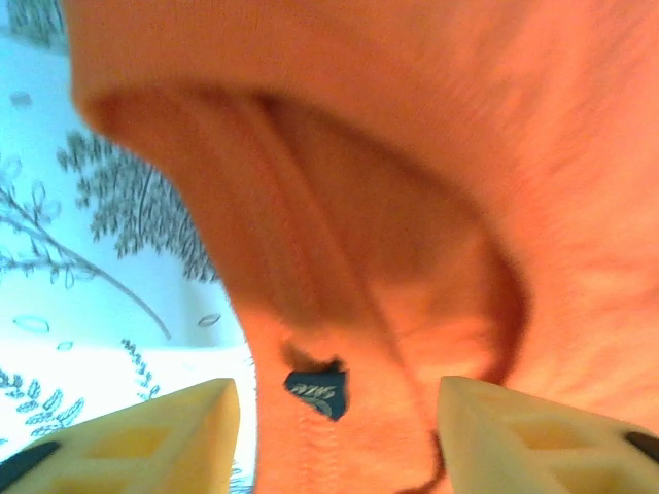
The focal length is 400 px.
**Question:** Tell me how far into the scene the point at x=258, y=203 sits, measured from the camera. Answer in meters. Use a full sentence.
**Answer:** Relative to the camera, the point at x=258, y=203 sits at a depth of 0.092m.

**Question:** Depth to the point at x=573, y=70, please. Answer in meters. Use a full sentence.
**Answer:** From the look of it, the point at x=573, y=70 is 0.093m from the camera.

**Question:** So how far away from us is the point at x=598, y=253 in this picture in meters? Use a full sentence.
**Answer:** Looking through the camera, the point at x=598, y=253 is about 0.105m away.

